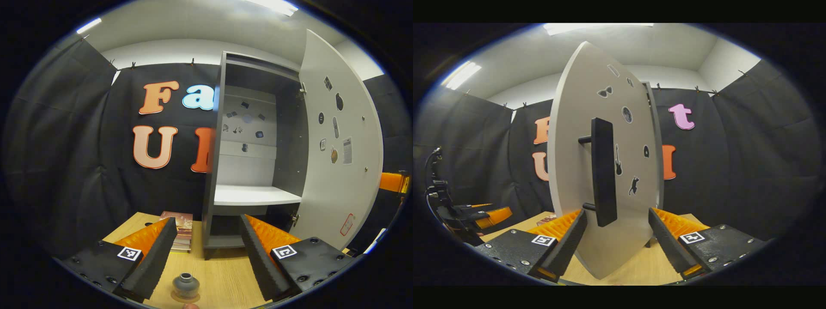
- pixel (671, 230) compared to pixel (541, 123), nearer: Pixel (671, 230)
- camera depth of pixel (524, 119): 100.6 centimeters
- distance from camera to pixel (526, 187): 101.6 centimeters
